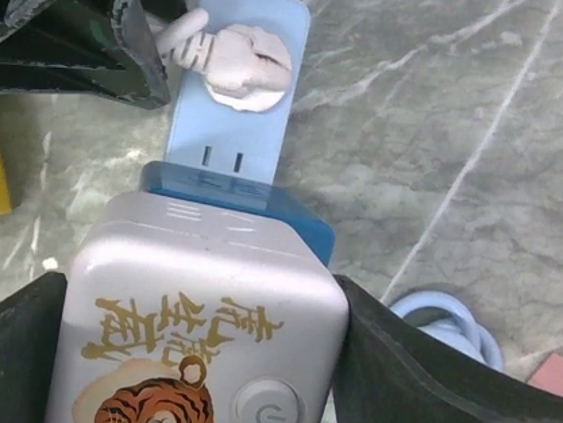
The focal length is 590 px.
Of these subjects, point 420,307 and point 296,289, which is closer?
point 296,289

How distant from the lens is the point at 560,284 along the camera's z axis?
10.83 inches

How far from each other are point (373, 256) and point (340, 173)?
0.040 m

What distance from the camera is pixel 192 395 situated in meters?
0.114

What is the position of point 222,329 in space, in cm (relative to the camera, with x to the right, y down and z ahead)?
(-1.2, 2.3, 11.4)

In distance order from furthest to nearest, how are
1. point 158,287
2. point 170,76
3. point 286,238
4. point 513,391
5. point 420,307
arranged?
point 420,307 > point 170,76 > point 286,238 > point 158,287 > point 513,391

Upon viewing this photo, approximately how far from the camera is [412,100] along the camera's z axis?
0.268 metres

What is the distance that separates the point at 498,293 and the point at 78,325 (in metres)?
0.215

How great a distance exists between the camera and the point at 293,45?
231 millimetres

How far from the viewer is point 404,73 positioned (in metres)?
0.267

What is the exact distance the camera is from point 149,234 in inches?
4.64

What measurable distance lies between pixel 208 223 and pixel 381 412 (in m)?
0.061

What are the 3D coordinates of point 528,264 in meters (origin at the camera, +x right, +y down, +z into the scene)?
(0.109, 0.024, 0.274)

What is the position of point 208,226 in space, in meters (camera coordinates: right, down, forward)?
(-0.017, 0.004, 0.137)

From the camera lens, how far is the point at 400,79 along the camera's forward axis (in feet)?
0.875

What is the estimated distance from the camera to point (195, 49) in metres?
0.199

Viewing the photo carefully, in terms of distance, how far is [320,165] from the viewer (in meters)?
0.268

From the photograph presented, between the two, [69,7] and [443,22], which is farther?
[443,22]

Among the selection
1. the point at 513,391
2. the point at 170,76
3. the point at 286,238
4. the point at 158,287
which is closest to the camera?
the point at 513,391

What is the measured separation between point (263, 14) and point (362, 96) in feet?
0.207

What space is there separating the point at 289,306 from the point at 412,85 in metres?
0.177

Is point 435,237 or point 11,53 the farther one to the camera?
point 435,237

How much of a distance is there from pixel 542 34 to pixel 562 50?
0.037ft
